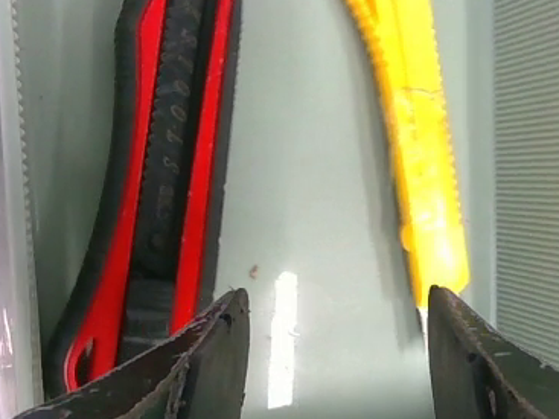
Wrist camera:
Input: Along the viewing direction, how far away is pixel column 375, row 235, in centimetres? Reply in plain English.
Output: Pixel column 375, row 235 sits about 20.4 cm away.
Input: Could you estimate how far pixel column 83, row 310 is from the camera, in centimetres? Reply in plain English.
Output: Estimated at 16.1 cm.
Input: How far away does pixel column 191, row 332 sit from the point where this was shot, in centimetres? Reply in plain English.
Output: Maybe 11.5 cm.
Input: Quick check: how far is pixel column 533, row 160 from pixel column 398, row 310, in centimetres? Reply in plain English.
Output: 7.1 cm or so.
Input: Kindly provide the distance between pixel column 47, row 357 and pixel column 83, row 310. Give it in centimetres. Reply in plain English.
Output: Just about 1.5 cm.
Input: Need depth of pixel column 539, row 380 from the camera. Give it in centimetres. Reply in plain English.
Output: 8.5 cm.
